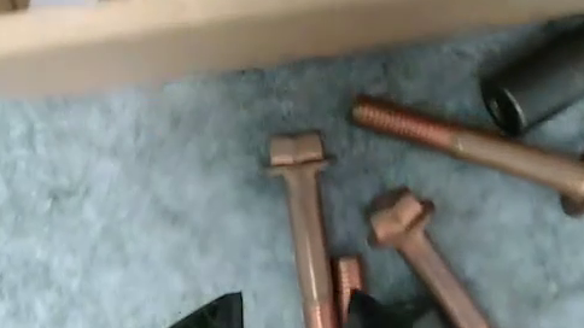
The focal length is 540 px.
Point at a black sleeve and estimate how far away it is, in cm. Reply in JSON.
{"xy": [561, 65], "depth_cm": 13.8}
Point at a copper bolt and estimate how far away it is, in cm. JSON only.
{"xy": [308, 255], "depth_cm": 15.2}
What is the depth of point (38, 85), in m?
0.128
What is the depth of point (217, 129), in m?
0.155
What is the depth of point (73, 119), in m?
0.155
